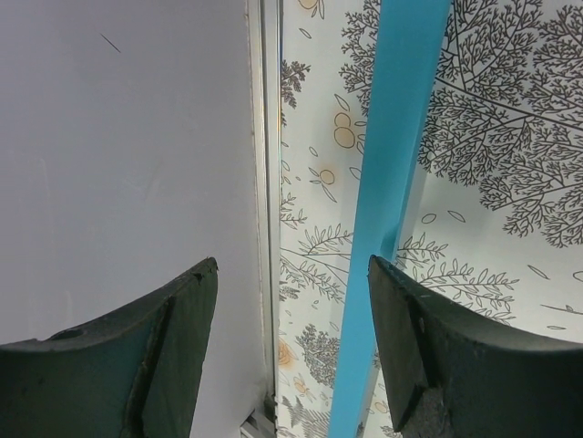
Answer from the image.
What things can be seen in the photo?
Two black gripper fingers, a long blue strip, a white surface with a plant and flower pattern, and a plain grey surface with a pale strip along its edge.
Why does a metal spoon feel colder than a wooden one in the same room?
Metal conducts heat away from your hand faster than wood does.
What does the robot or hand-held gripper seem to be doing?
Possibly reaching for the blue strip
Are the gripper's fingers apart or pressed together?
Apart
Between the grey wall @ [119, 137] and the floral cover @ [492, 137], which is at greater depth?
The grey wall.
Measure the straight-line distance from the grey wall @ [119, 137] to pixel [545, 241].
0.199 m.
